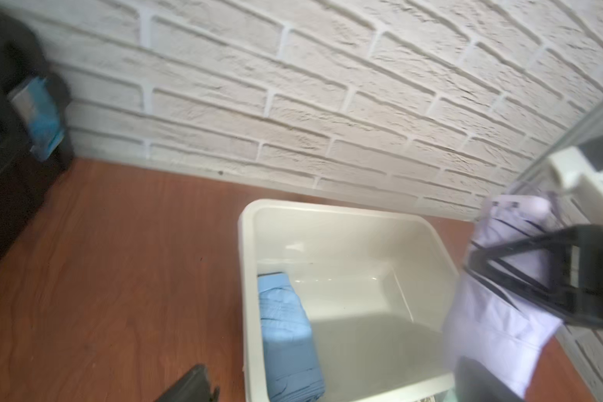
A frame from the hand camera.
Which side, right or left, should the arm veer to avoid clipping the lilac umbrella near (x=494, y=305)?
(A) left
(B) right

(A) left

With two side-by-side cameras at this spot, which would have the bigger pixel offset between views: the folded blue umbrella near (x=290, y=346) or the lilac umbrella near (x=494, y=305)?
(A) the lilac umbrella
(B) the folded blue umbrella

(A) the lilac umbrella

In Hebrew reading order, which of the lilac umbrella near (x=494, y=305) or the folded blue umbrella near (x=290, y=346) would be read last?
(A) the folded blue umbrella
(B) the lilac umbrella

(A) the folded blue umbrella

